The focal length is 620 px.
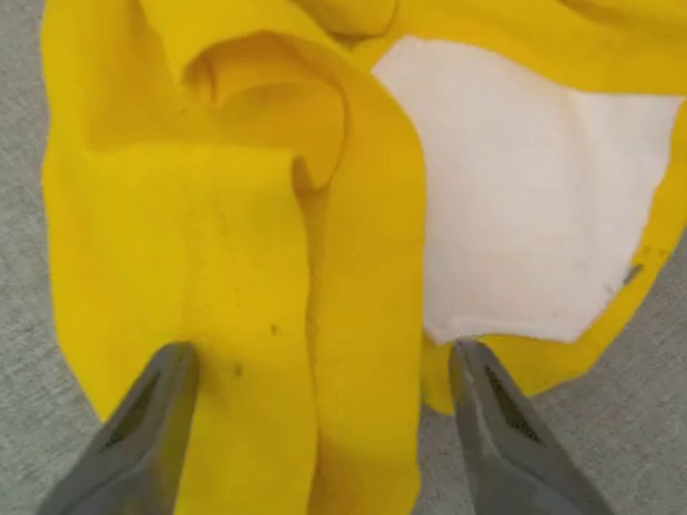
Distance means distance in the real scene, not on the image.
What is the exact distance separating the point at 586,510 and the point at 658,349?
0.08m

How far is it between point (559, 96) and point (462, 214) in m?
0.03

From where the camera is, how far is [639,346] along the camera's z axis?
0.14m

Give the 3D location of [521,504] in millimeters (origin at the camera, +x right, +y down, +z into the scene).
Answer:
(21, 30, 75)

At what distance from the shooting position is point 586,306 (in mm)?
120

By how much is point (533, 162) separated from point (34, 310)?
0.337 feet

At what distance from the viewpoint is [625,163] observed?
0.405ft

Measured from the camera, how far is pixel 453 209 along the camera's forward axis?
0.409ft

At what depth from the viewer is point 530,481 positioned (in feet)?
0.24

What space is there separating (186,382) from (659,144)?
0.327 ft

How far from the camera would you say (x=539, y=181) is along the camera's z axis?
12.5cm

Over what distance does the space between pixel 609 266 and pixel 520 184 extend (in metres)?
0.02

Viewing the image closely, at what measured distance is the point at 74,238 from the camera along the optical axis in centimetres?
12.4

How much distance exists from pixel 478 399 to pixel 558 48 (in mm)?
78

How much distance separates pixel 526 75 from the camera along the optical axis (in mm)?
131

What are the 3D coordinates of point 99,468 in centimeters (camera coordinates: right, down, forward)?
(-3.0, 2.6, 7.5)

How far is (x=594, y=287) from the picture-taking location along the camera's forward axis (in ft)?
0.40

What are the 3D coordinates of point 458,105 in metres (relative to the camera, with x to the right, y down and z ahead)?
(0.024, -0.031, 0.130)
